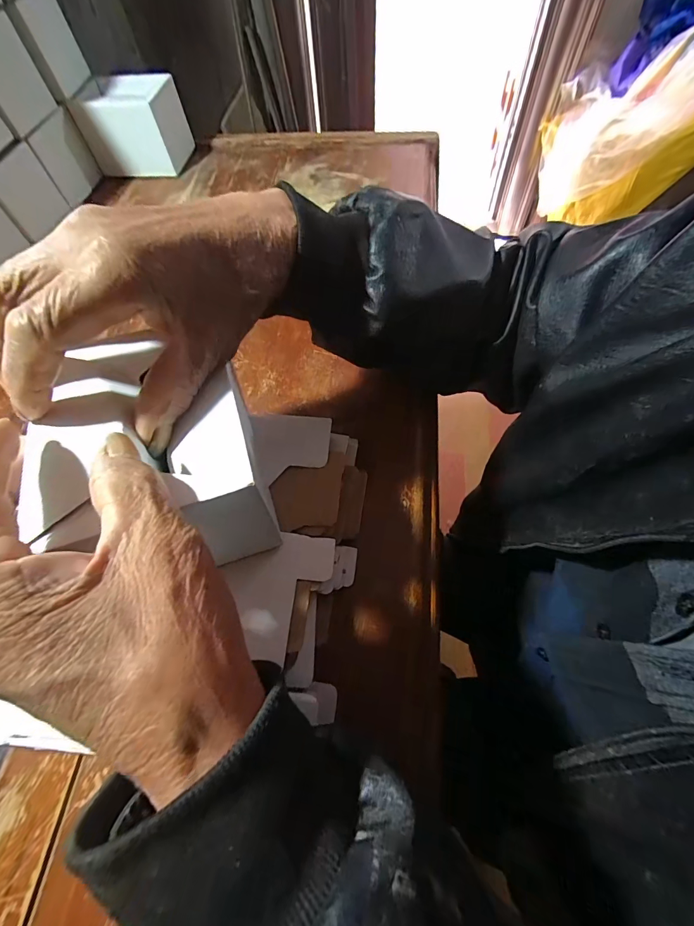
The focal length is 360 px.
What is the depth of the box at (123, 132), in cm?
49.0
